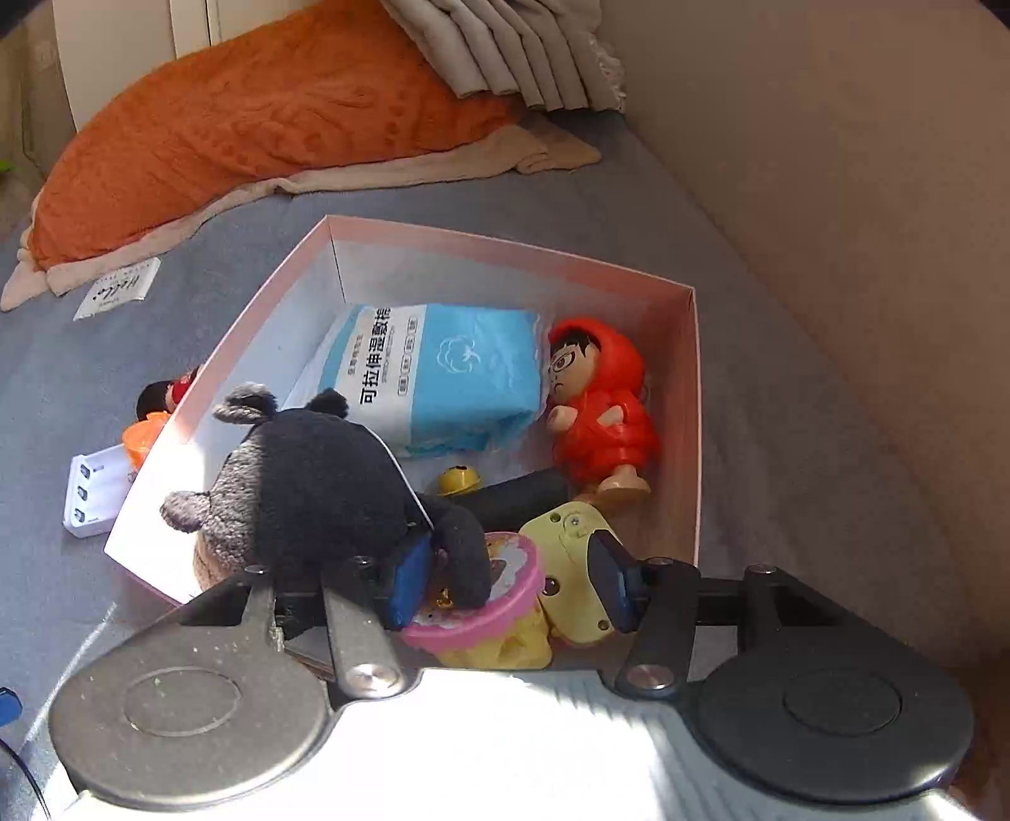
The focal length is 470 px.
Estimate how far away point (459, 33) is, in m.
0.320
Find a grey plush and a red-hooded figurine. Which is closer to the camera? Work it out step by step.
Grey plush: pixel (268, 503), depth ≈ 11.8 cm
Red-hooded figurine: pixel (605, 443), depth ≈ 18.4 cm
Comparison: 11.8 < 18.4
Closer: grey plush
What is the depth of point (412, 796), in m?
0.039
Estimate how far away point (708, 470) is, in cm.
22.1
